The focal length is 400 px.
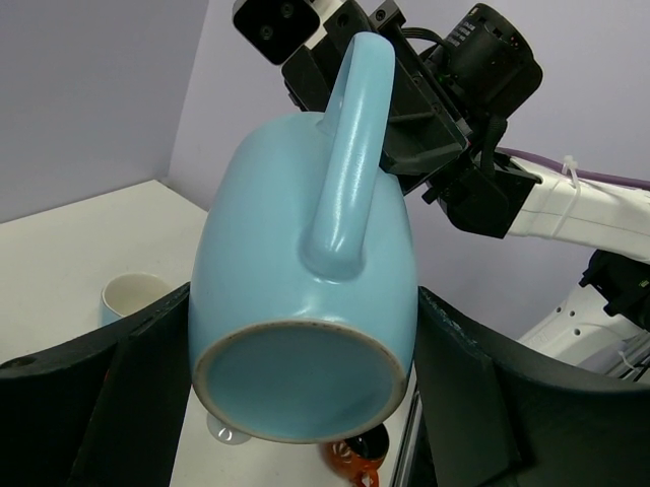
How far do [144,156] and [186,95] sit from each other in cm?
15.8

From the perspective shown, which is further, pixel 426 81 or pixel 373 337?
pixel 426 81

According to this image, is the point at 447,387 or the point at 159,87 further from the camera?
the point at 159,87

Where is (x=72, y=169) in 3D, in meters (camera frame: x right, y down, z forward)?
(-0.435, -0.132, 0.682)

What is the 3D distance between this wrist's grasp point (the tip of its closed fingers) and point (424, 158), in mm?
80

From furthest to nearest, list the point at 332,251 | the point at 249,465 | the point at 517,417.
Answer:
the point at 249,465 → the point at 332,251 → the point at 517,417

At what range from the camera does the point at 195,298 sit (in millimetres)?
110

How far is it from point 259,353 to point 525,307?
0.78 metres

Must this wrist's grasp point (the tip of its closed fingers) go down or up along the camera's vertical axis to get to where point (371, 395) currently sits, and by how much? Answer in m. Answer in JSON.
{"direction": "down", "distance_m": 0.024}

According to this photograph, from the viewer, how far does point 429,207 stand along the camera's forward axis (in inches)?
29.53

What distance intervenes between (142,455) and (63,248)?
2.133 ft

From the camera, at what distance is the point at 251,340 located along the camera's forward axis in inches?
3.80

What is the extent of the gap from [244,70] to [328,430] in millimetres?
794

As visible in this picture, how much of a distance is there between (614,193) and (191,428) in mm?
515

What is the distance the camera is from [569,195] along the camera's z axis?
328 mm

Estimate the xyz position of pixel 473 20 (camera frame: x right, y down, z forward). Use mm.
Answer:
(99, -149, 260)

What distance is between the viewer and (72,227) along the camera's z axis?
2.198 ft

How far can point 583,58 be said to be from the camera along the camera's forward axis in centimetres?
58.8

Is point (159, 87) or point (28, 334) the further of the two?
point (159, 87)

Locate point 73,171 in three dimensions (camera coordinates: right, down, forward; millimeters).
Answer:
(-437, -130, 688)

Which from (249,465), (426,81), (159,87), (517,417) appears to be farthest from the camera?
(159,87)

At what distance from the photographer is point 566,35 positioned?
0.58 meters

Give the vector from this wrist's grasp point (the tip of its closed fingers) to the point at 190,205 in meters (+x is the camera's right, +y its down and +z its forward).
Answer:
(-0.287, -0.107, 0.725)

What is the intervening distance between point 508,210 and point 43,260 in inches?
24.97

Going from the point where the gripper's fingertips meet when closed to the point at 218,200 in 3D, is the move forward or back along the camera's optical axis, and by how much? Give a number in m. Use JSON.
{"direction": "back", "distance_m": 0.021}

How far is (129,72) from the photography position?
678 mm

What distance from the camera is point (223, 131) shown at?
0.85 meters
